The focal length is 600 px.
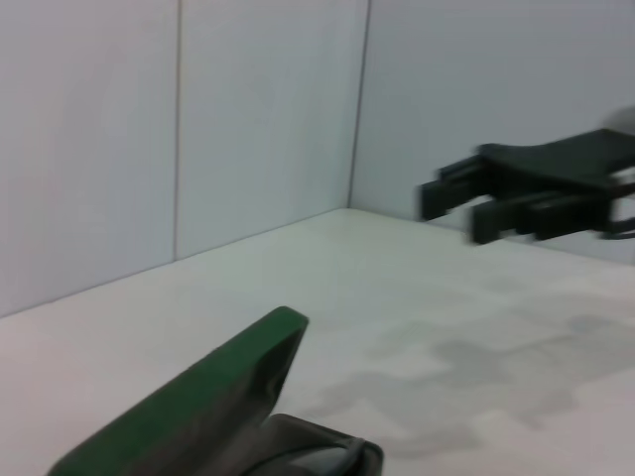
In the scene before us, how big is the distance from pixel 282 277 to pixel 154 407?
378 mm

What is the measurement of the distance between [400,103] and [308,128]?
172mm

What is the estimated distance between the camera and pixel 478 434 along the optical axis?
35.7 centimetres

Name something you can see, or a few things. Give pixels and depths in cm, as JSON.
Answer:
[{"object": "case lid", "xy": [213, 387], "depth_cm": 23.0}]

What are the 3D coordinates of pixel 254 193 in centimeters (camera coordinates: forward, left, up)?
(68.0, 6.4, 5.3)

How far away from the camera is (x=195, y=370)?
0.764ft

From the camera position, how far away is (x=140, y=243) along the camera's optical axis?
0.537 meters

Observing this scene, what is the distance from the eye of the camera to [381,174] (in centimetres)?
89.2

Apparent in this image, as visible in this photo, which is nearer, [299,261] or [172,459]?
[172,459]

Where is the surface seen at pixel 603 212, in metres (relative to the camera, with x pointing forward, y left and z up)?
(0.305, -0.146, 0.014)

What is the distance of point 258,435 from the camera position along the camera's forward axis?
0.312 meters

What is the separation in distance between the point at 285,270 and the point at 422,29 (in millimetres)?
423

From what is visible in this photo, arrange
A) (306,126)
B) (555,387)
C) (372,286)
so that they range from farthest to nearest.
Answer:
(306,126) > (372,286) > (555,387)

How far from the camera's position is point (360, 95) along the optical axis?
882 mm

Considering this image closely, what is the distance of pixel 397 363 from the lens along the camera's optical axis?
1.424 feet

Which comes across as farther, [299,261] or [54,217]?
[299,261]

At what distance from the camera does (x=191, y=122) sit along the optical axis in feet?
1.838

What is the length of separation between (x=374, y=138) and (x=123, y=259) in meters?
0.475
